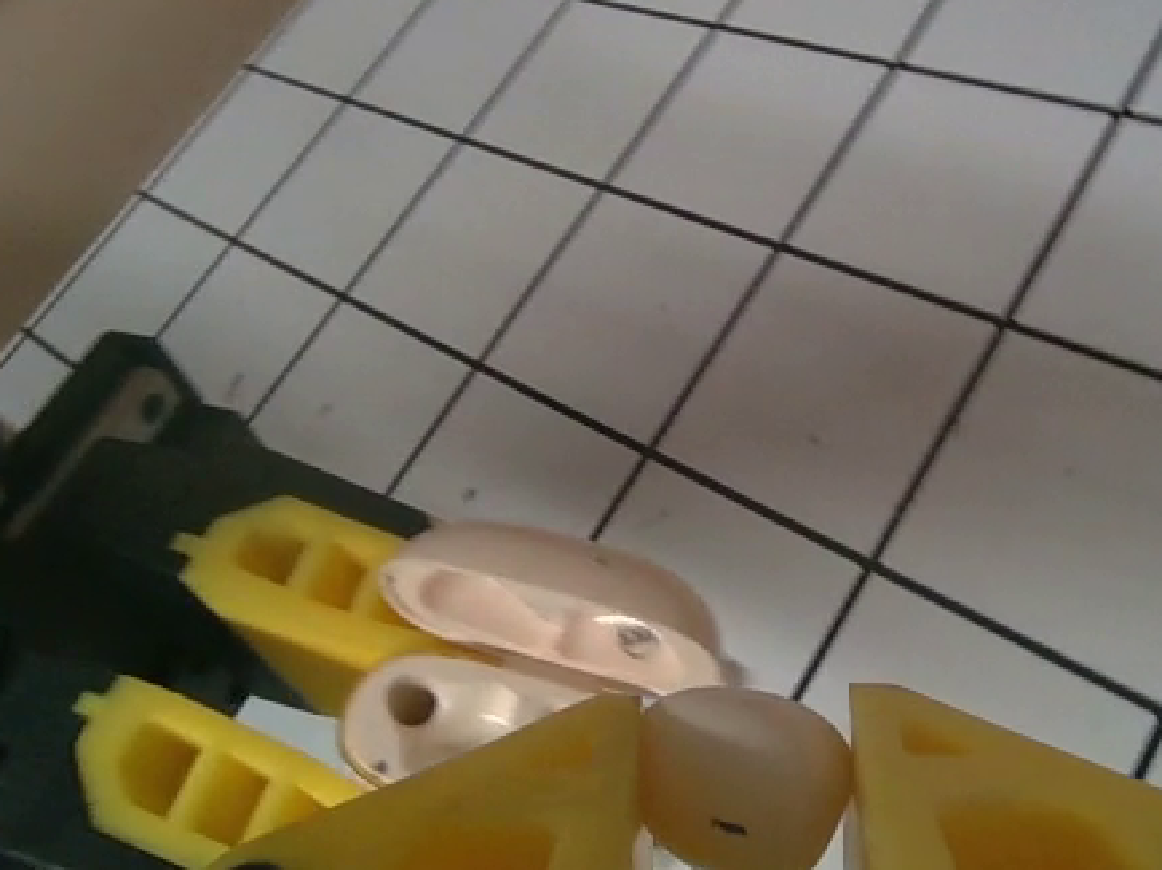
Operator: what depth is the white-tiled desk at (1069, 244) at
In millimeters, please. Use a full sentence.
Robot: In this image, the depth of the white-tiled desk at (1069, 244) is roughly 386mm.
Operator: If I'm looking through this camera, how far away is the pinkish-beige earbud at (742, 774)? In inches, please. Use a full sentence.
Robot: The pinkish-beige earbud at (742, 774) has a depth from the camera of 3.2in.
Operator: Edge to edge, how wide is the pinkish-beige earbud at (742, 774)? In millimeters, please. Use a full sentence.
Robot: The real width of the pinkish-beige earbud at (742, 774) is roughly 17mm.
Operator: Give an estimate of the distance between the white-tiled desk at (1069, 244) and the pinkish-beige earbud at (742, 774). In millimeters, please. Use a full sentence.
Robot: A string stretched from the white-tiled desk at (1069, 244) to the pinkish-beige earbud at (742, 774) would measure 338mm.
